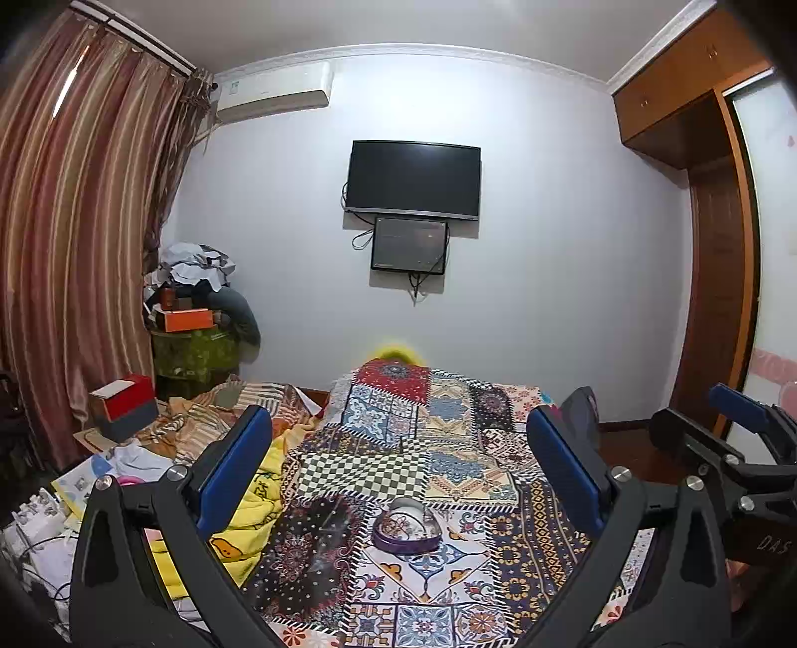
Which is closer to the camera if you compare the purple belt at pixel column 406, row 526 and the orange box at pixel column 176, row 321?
Going with the purple belt.
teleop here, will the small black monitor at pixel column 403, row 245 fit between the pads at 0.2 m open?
No.
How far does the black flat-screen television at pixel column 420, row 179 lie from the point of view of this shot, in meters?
It's roughly 1.541 m from the lens.
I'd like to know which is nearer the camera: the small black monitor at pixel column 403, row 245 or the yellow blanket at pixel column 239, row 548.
The yellow blanket sits closer.
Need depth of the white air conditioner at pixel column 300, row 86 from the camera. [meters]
It's 1.420 m away.
